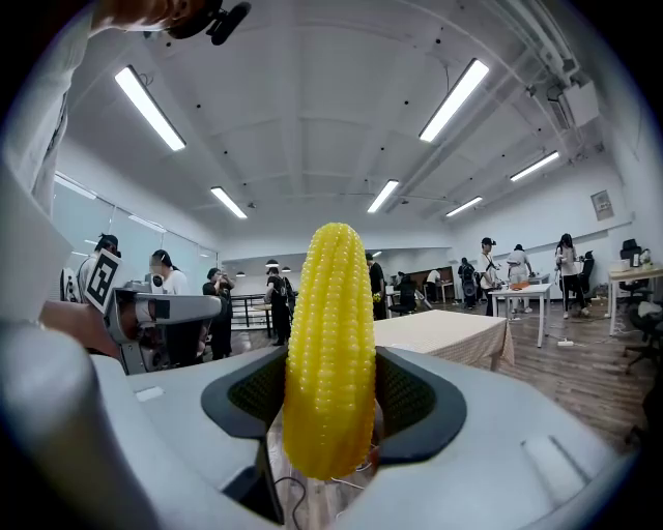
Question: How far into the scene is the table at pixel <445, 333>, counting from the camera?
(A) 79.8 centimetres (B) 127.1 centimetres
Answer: (A) 79.8 centimetres

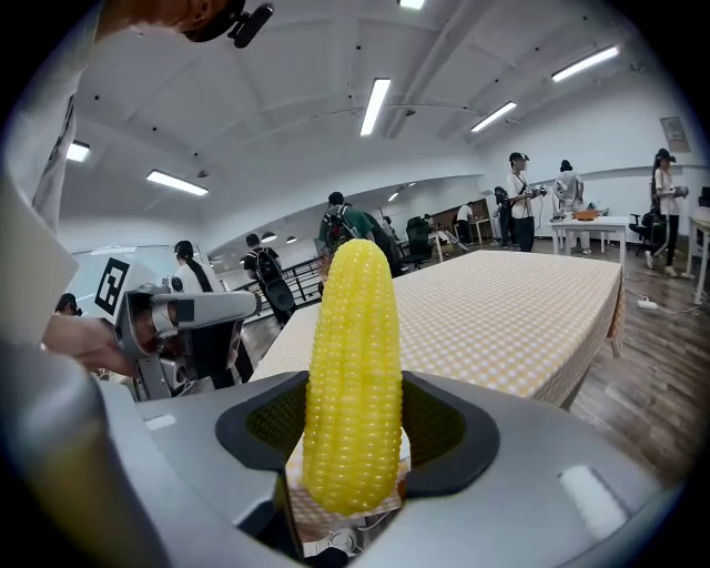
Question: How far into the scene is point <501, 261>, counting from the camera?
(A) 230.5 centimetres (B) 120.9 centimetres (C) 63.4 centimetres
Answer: (C) 63.4 centimetres

